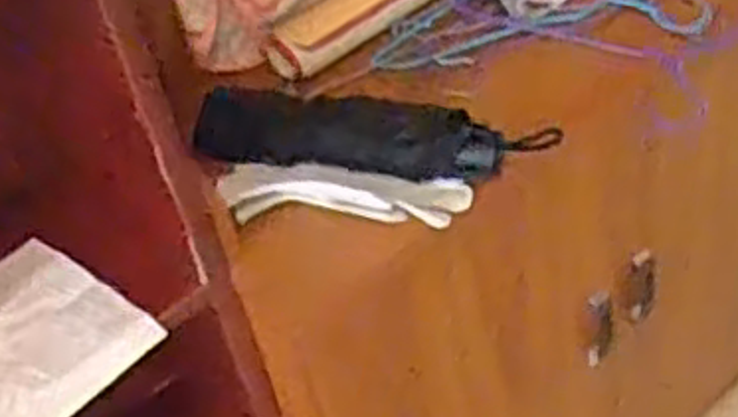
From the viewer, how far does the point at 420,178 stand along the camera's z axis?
0.982 m

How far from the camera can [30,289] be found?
38.34 inches

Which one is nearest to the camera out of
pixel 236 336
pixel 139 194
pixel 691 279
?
pixel 139 194

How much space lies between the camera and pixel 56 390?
921 mm

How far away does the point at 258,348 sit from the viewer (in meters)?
1.045

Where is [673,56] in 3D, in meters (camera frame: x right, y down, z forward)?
(0.286, -0.144, 1.062)

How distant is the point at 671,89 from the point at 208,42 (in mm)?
434

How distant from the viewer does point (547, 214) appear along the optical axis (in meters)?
1.077

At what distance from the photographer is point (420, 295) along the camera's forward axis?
1036 mm

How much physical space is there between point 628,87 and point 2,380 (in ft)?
1.940

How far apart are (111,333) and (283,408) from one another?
0.204m

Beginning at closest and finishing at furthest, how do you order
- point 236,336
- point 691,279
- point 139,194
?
point 139,194
point 236,336
point 691,279

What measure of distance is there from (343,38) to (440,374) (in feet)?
1.112

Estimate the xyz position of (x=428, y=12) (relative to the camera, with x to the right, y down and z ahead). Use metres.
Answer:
(0.060, -0.194, 1.151)

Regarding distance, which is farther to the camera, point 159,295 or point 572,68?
point 572,68

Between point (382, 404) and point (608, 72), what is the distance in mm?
375

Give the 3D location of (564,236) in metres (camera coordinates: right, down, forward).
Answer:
(0.192, 0.027, 1.120)

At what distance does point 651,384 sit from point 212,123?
69.2cm

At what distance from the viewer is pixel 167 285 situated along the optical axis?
3.085ft

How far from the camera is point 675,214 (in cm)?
125.4

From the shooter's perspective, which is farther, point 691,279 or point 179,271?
point 691,279

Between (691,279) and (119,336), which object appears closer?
(119,336)

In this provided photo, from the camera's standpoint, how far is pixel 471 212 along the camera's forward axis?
1.023 meters
